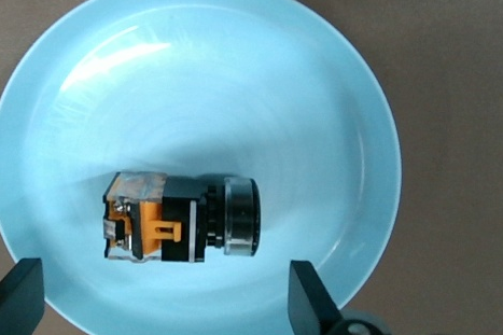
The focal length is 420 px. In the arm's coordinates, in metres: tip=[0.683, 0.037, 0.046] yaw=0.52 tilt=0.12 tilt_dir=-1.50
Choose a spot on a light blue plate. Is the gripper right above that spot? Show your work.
Light blue plate: pixel (178, 74)
Spot straight below the gripper: (169, 265)
Gap right in the image ≈ 0.004 m
Gap up in the image ≈ 0.078 m
Image right, in the arm's axes = (cos(yaw), sin(yaw)) = (cos(0.52), sin(0.52)) = (0.868, 0.497)
Image up, in the arm's axes = (-sin(yaw), cos(yaw)) = (-0.497, 0.868)
Move = gap right × image right + gap up × image up = 0.004 × (0.868, 0.497) + 0.078 × (-0.497, 0.868) = (-0.035, 0.070) m
Goal = tip + move = (0.683, 0.037) + (-0.035, 0.070) = (0.648, 0.107) m
Length of the move = √((-0.035)² + 0.070²) = 0.078 m
Lined up (within 0.02 m)? 0.078 ≥ 0.02, so no
